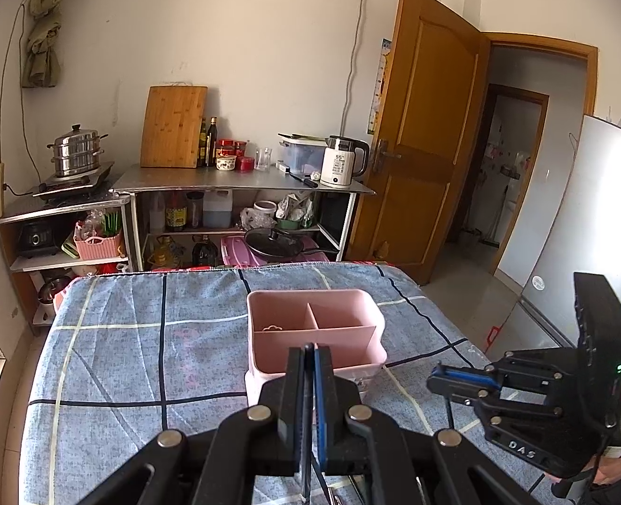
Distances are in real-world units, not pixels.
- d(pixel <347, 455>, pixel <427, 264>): 2136 millimeters
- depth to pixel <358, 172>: 1349 millimeters
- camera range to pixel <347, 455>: 62 millimeters
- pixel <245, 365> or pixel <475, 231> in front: pixel <245, 365>
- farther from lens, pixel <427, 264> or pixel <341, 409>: pixel <427, 264>
